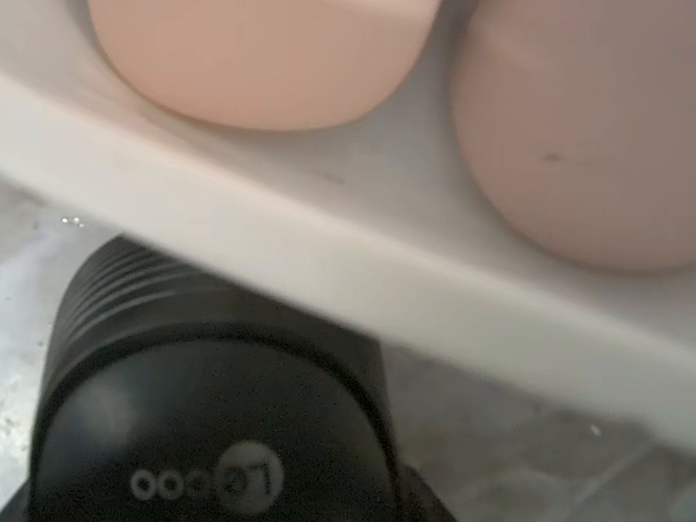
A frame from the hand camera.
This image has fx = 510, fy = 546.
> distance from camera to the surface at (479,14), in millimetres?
82 millimetres.
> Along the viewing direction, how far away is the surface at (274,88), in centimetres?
7.8 centimetres.
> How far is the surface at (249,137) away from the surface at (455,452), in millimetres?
68 millimetres.
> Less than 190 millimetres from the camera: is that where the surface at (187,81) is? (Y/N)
Y.
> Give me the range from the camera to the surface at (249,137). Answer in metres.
0.085 metres.
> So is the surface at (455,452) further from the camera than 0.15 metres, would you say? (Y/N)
N.
